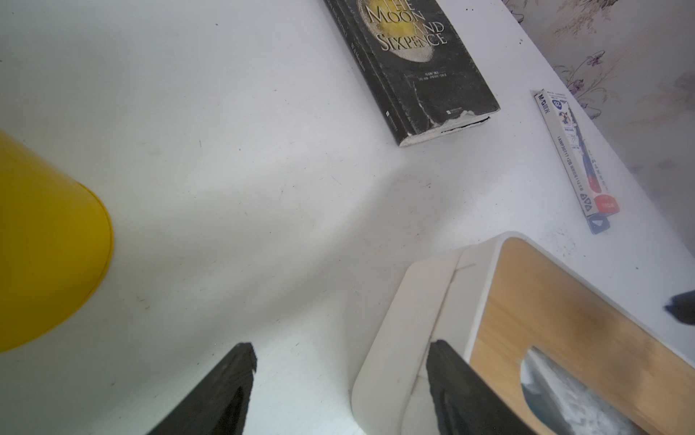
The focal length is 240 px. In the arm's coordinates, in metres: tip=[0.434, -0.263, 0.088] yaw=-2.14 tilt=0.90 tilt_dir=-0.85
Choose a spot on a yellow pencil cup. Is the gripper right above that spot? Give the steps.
Yellow pencil cup: at (56, 233)
Where the gripper would land: (305, 338)
Error right in the picture: about -0.117 m
Error up in the picture: about 0.044 m
Picture right, in the arm's axes = (cos(yaw), sin(yaw)) = (cos(-2.14), sin(-2.14)) = (-0.539, -0.842)
Picture up, in the arm's axes = (-sin(yaw), cos(yaw)) = (0.842, -0.539)
Move = error right * picture right + error up * picture up = -0.117 * (-0.539, -0.842) + 0.044 * (0.842, -0.539) = (0.100, 0.075) m
Goal = tip + move = (0.434, -0.263) + (0.100, 0.075) = (0.534, -0.188) m
Length of the move = sqrt(0.100^2 + 0.075^2) = 0.125 m
Lined up (within 0.02 m)? 0.125 >= 0.02, so no
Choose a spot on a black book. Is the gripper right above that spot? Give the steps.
Black book: at (425, 82)
Where the gripper would land: (305, 338)
Error right in the picture: about 0.114 m
Error up in the picture: about 0.231 m
Picture right, in the arm's axes = (cos(yaw), sin(yaw)) = (cos(-2.14), sin(-2.14)) = (-0.539, -0.842)
Picture up, in the arm's axes = (-sin(yaw), cos(yaw)) = (0.842, -0.539)
Move = error right * picture right + error up * picture up = 0.114 * (-0.539, -0.842) + 0.231 * (0.842, -0.539) = (0.133, -0.220) m
Goal = tip + move = (0.434, -0.263) + (0.133, -0.220) = (0.567, -0.483) m
Length of the move = sqrt(0.133^2 + (-0.220)^2) = 0.257 m
Lined up (within 0.02 m)? 0.257 >= 0.02, so no
